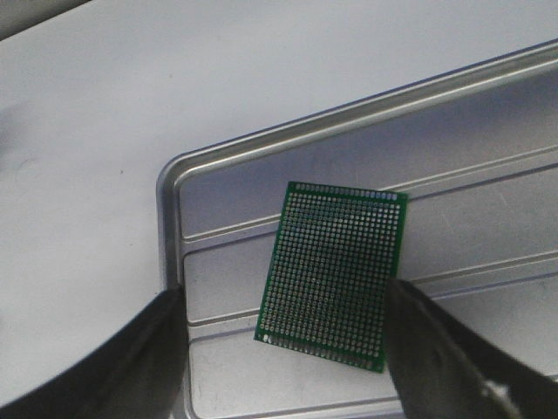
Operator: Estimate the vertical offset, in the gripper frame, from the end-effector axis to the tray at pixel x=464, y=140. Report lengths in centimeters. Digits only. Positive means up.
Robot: +2.6
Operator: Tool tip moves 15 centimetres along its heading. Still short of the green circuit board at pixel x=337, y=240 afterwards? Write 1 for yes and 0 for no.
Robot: 0
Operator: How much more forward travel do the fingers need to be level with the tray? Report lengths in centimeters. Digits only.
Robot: 10.3
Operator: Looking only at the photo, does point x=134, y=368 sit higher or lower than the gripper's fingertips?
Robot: lower
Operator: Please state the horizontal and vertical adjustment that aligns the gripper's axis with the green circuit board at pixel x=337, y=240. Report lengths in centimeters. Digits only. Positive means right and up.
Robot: +2.6, -2.0
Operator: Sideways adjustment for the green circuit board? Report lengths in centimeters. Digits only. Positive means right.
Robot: +2.6
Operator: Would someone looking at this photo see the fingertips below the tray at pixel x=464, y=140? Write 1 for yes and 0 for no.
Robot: 1
